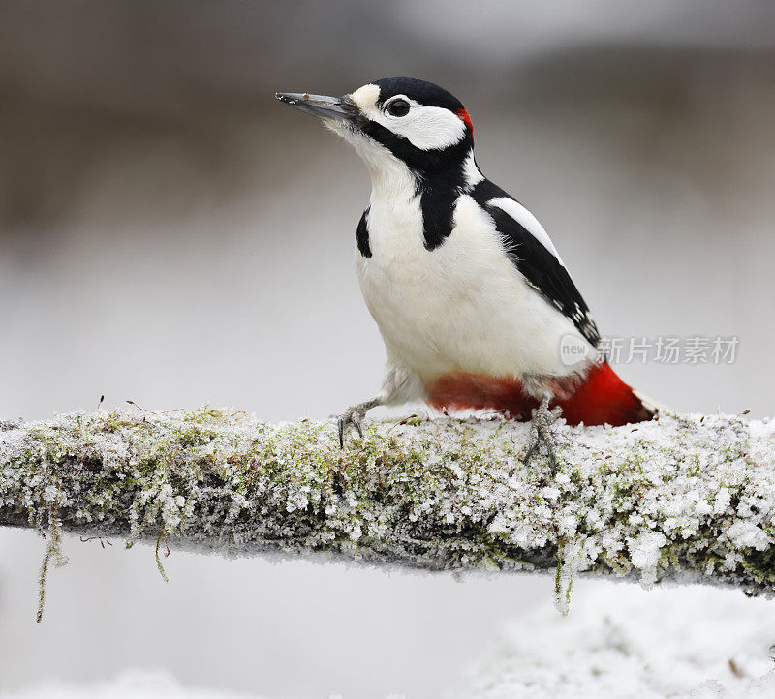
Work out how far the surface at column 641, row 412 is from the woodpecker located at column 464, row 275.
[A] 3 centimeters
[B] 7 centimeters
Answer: B
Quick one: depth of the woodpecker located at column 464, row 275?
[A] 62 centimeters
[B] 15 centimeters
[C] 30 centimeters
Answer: C
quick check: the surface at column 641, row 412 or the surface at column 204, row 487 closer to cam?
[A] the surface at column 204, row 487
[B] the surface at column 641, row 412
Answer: A
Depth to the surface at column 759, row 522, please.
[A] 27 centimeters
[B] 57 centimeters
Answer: A
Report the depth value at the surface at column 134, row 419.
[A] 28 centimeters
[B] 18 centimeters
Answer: A
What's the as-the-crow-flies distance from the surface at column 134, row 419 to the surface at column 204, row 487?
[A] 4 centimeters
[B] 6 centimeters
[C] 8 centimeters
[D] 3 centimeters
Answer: D
